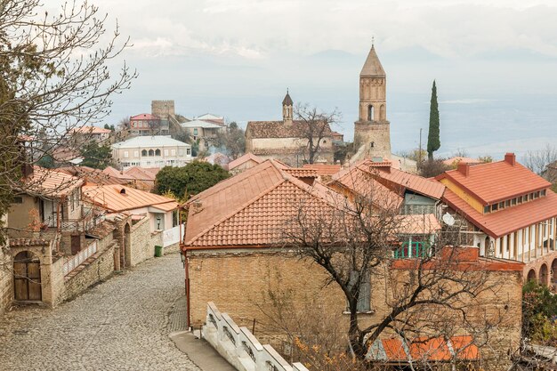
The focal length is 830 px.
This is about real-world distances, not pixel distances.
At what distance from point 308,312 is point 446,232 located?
20.1 feet

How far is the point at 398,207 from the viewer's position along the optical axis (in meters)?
20.4

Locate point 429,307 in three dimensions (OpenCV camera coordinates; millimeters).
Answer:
(3616, 2923, 19891)

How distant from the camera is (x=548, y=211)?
4959 cm

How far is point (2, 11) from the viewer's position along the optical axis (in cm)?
1404

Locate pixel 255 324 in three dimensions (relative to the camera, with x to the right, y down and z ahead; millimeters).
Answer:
(-559, 3422, 20453)

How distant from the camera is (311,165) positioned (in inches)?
1829

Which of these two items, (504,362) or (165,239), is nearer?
(504,362)

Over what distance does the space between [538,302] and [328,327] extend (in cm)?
1194

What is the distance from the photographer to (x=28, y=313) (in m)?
22.1

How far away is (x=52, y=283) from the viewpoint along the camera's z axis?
22.9 metres

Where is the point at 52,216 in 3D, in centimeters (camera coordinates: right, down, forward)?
(-919, 126, 3366)

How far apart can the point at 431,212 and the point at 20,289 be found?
21.0m

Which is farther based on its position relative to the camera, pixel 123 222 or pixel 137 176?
pixel 137 176

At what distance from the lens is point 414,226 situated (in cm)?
2633

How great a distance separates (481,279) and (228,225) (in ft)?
20.7

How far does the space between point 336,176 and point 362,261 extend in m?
16.9

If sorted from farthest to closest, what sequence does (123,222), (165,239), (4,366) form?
(165,239)
(123,222)
(4,366)

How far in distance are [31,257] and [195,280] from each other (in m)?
5.36

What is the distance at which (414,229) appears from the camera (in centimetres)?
2566

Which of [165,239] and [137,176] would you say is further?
[137,176]

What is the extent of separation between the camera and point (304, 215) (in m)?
19.1

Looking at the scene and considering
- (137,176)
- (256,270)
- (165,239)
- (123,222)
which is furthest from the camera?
(137,176)
